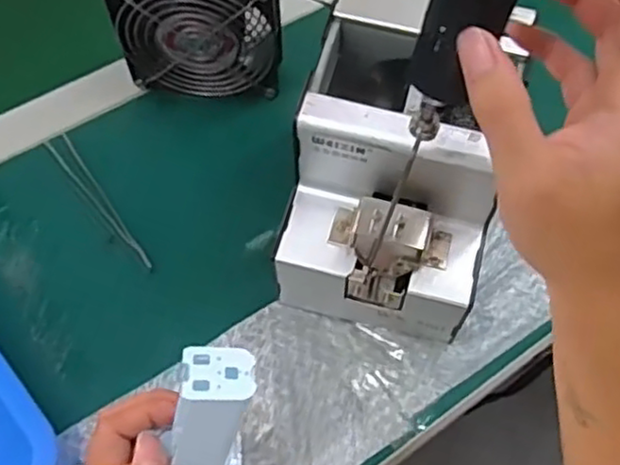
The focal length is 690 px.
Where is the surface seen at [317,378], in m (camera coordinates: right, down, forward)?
(0.006, 0.098, 0.460)

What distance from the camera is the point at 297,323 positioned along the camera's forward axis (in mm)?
480

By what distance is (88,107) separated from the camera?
0.58m

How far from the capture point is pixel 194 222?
513 millimetres

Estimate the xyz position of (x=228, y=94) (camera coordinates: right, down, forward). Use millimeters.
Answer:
(-64, -111, 562)

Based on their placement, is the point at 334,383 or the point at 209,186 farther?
the point at 209,186

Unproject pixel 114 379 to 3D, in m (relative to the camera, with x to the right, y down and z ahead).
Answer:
(-0.130, 0.099, 0.470)

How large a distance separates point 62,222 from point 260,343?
176 mm

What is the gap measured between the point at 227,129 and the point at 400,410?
0.832 feet

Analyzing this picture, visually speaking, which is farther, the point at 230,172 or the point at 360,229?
the point at 230,172

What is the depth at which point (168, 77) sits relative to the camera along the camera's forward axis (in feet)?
1.81

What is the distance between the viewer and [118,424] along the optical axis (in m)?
0.37

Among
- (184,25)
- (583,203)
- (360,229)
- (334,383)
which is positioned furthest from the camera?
(184,25)

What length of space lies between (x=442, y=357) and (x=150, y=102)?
1.020ft

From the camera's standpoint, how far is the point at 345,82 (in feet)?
1.54

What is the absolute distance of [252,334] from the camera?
1.550ft

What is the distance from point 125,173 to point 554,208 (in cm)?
36.9

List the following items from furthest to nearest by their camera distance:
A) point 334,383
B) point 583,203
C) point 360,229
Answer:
point 334,383, point 360,229, point 583,203

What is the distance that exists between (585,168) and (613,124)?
0.065 ft

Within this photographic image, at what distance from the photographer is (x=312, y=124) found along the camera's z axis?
0.39m

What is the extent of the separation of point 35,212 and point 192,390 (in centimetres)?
27.7

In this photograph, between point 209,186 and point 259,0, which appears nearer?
point 259,0

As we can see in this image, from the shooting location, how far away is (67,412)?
45.3cm
